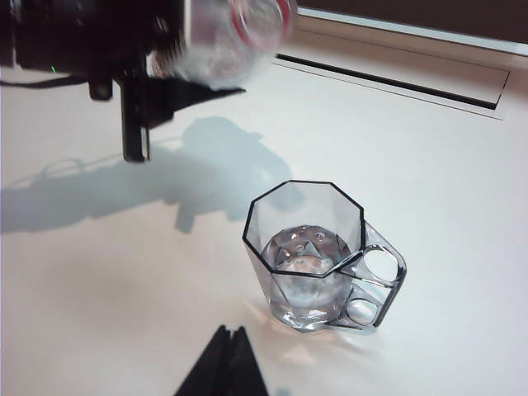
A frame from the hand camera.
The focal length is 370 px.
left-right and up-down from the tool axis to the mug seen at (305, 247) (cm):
right: 4, then down: 12
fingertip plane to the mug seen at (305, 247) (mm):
185
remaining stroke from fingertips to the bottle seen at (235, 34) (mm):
146
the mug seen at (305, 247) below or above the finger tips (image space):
above
